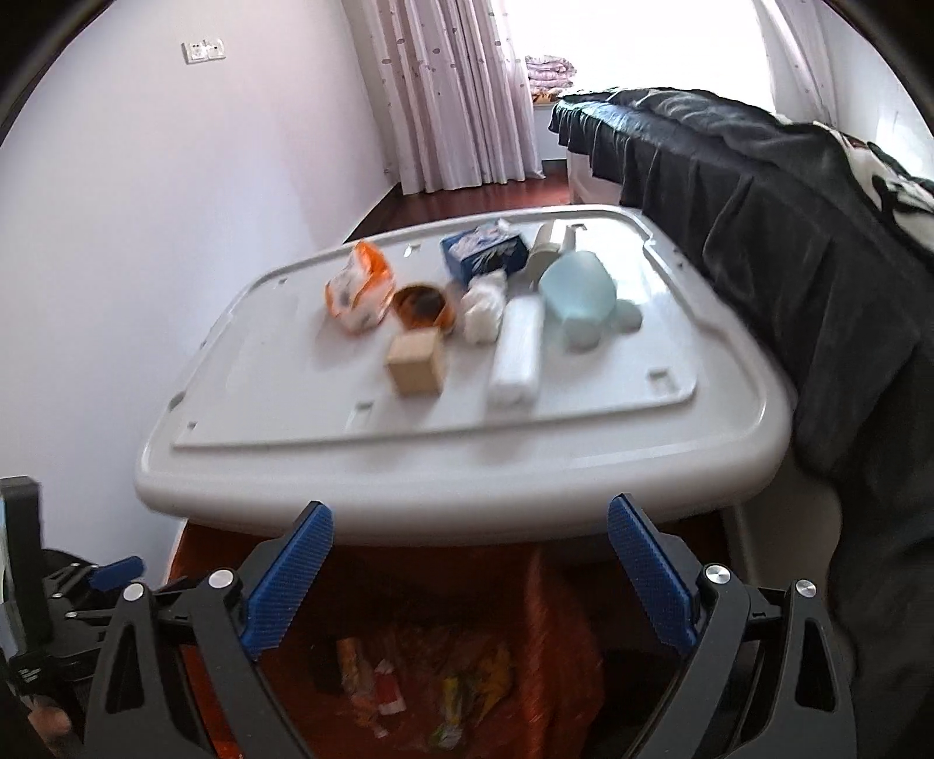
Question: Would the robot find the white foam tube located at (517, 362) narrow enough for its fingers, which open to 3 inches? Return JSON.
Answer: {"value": true}

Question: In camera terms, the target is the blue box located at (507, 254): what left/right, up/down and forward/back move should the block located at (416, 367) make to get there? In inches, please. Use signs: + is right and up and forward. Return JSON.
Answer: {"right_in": 3.0, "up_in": 5.0, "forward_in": 3.6}

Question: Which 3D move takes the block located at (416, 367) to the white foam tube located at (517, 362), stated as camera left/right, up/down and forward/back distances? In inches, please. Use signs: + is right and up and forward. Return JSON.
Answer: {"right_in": 2.7, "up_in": 0.1, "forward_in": -0.3}

